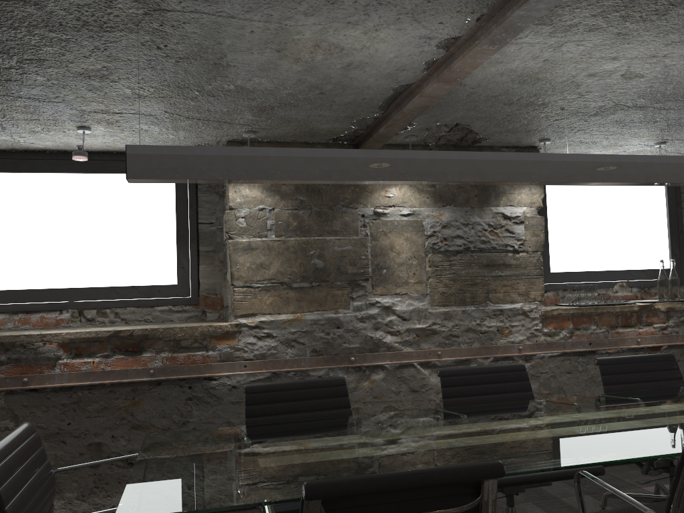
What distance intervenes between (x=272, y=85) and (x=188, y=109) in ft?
1.80

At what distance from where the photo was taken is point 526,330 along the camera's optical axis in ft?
12.7

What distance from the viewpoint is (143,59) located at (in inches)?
89.0

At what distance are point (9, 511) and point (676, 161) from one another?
2.61 m

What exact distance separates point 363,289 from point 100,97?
5.96 ft

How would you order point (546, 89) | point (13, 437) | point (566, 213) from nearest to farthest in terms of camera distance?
point (13, 437), point (546, 89), point (566, 213)

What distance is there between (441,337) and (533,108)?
4.87ft

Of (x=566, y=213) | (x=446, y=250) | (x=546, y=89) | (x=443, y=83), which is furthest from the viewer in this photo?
(x=566, y=213)

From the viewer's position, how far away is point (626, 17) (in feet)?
6.71

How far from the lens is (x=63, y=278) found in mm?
3615

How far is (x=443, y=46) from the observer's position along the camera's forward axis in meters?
2.26

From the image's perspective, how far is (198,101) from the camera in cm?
278

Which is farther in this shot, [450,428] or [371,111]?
[371,111]

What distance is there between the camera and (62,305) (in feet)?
11.7

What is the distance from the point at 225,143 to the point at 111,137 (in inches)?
25.9

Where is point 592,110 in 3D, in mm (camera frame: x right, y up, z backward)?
(1340, 780, -3166)

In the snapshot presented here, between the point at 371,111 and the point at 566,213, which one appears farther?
the point at 566,213

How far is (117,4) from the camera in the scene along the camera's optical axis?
1821 millimetres

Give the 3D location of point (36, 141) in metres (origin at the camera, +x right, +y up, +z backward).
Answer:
(-1.74, 0.66, -3.38)

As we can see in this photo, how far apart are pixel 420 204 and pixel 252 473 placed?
2352 millimetres

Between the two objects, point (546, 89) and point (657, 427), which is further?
point (546, 89)

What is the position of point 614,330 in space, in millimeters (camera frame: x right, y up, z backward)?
(1853, -501, -4022)

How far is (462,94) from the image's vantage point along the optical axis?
2814mm
